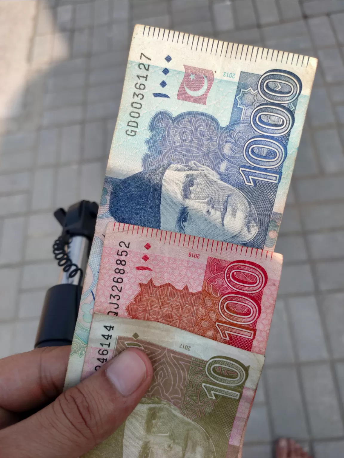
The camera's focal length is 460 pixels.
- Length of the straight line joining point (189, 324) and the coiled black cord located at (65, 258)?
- Measured in 3D, the distance from point (189, 324) to the coiled black cord located at (65, 258) is 79mm.
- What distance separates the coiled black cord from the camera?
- The coiled black cord has a depth from the camera of 236mm.
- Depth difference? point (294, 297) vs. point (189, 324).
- The depth of point (294, 297) minus the depth of point (189, 324) comes out to 110mm.
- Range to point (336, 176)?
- Point (336, 176) has a depth from the camera of 332mm.
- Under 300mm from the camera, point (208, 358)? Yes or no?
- Yes.
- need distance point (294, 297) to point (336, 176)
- Point (294, 297) and point (336, 176) are 96mm apart.
